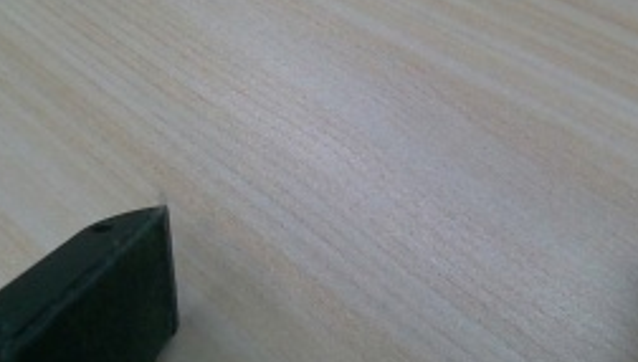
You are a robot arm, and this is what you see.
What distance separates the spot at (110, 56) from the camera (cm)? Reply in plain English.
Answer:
The spot at (110, 56) has a depth from the camera of 13.2cm.
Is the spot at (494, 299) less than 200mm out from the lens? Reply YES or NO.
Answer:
YES.
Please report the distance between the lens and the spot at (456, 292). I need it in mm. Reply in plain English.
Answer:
The range from the camera to the spot at (456, 292) is 99mm.
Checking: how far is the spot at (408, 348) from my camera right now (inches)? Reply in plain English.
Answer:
The distance from the camera to the spot at (408, 348) is 3.7in.
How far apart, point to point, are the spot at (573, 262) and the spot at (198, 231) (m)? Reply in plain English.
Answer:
The direct distance between the spot at (573, 262) and the spot at (198, 231) works out to 0.072m.
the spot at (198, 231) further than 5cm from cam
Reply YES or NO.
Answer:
YES.
